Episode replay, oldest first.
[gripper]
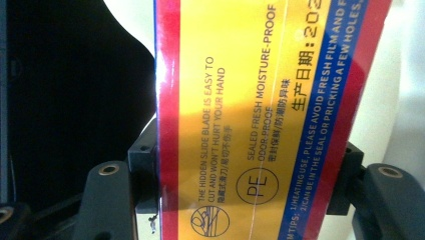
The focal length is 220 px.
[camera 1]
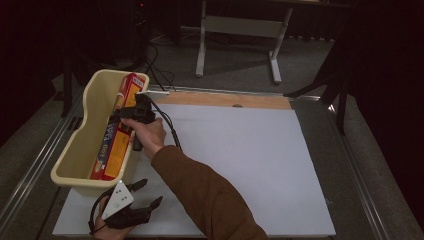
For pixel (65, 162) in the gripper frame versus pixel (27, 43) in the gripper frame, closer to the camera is pixel (27, 43) in the gripper frame.
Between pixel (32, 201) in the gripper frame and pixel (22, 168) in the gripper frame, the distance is 12.5 cm.
